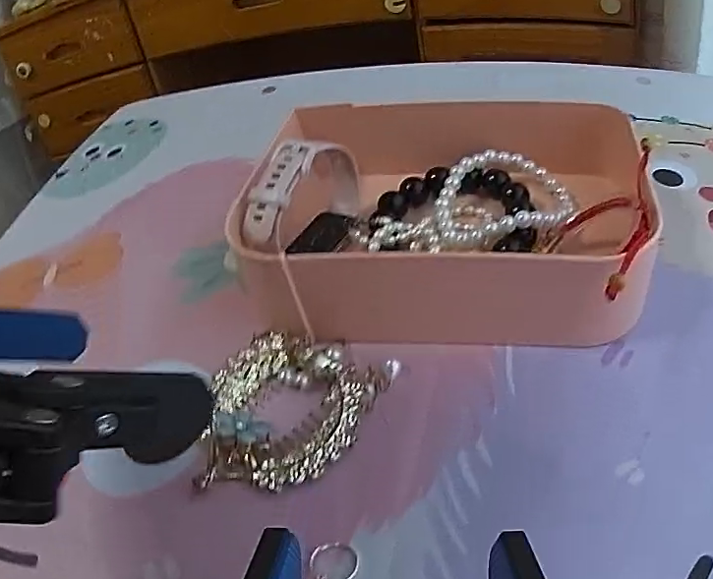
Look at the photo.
If I'm looking through this camera, how far away is the red stone at pixel 333,570? Answer: 18.2 centimeters.
Could you check which is nearer to the camera, the spot at pixel 75,145 or the spot at pixel 562,50? Answer: The spot at pixel 562,50.
what depth is the spot at pixel 564,577 at Answer: 16.4 centimeters.
How far is it from the spot at pixel 69,357 over to the red stone at pixel 333,570? Answer: 12.6 centimeters.
